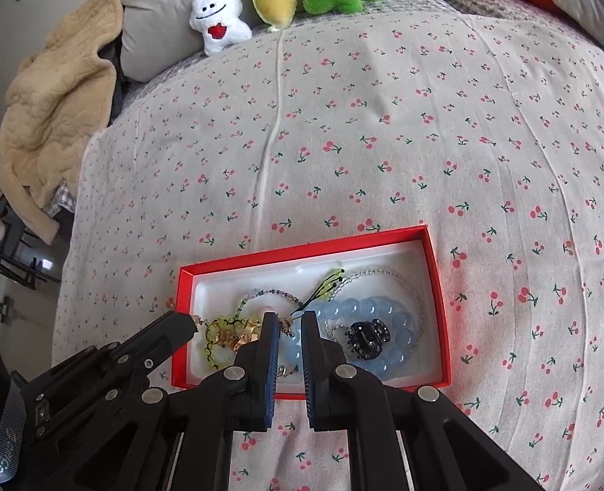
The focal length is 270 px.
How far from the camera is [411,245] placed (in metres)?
0.160

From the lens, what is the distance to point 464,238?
0.185 metres

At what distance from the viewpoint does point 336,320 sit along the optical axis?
0.534ft

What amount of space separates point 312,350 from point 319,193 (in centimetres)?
17.9

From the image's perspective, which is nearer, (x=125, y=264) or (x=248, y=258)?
(x=248, y=258)

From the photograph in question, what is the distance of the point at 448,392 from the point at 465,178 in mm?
173

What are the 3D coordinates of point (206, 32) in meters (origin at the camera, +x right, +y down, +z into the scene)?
(-0.203, -0.471, 0.425)

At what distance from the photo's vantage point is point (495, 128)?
0.682 feet

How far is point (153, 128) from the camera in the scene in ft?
1.315

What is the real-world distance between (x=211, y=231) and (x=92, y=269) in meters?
0.272

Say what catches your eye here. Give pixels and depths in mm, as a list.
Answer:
- jewelry [369, 333]: 144 mm
- red box [438, 289]: 131 mm
- bed [386, 154]: 226 mm

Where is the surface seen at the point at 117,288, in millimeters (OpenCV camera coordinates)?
(-246, 57, 294)

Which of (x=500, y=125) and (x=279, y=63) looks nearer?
(x=500, y=125)

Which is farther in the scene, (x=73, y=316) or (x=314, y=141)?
(x=73, y=316)

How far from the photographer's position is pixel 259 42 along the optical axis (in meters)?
0.353

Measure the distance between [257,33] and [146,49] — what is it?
370 mm

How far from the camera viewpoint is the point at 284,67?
12.44 inches

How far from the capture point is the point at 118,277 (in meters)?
0.301
